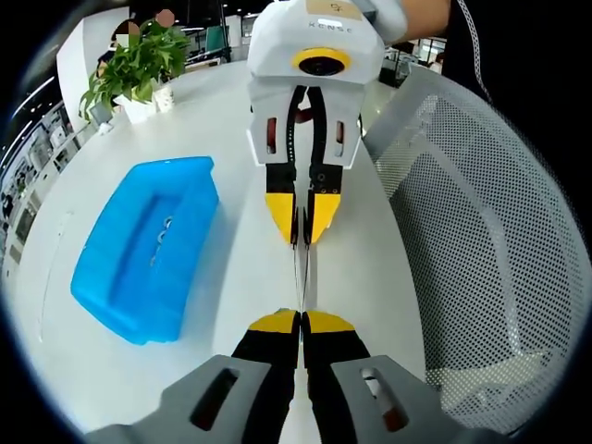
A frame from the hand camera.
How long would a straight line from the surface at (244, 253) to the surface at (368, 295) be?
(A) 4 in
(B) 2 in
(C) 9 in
A
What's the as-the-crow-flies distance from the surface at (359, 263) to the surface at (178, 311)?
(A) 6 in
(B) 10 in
A
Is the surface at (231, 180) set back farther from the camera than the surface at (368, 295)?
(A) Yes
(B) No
A
